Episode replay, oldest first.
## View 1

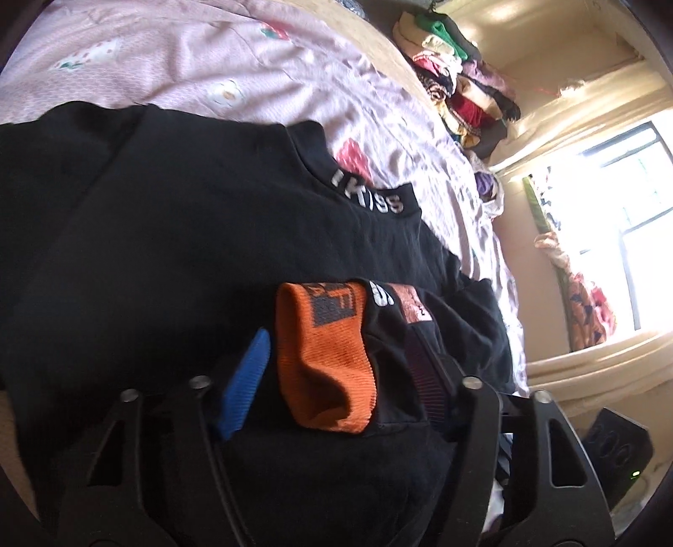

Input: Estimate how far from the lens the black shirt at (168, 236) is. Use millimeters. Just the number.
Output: 98
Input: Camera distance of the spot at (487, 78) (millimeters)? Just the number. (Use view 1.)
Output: 1132
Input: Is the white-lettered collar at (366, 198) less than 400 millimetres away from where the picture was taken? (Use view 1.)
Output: yes
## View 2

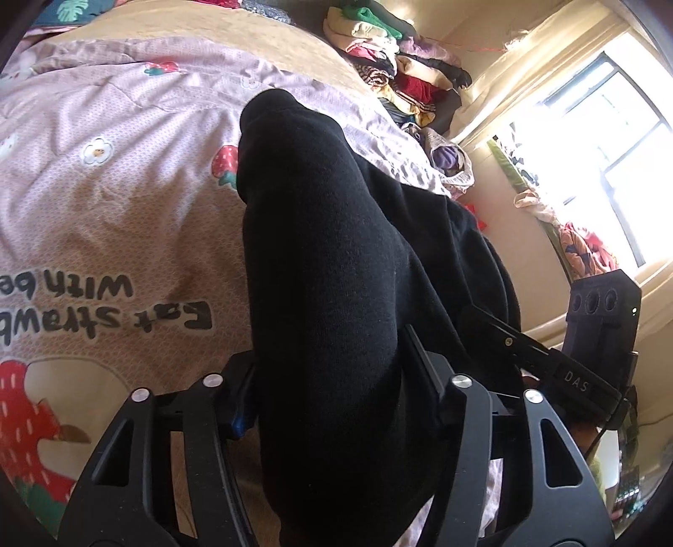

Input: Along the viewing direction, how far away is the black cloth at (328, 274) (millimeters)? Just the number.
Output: 85
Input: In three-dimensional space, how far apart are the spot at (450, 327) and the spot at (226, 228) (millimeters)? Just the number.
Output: 173
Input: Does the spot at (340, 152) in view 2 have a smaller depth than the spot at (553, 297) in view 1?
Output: yes
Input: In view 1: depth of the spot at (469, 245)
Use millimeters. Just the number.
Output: 381
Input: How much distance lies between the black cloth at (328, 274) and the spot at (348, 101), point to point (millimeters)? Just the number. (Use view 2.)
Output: 520
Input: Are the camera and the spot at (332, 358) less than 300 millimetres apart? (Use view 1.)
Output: yes
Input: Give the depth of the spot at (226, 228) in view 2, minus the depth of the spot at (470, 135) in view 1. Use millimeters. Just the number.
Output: -1255
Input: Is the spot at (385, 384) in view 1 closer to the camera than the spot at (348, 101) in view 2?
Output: yes
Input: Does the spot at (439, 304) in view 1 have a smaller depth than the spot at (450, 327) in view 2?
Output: no
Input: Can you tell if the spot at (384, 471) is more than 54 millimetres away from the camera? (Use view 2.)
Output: yes
